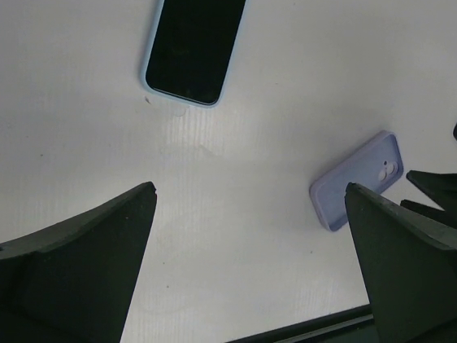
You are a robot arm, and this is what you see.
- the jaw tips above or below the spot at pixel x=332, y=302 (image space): above
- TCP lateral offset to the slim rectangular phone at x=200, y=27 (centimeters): left by 4.5
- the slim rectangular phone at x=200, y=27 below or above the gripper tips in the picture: above
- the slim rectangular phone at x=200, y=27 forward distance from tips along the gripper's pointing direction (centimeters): 18.1
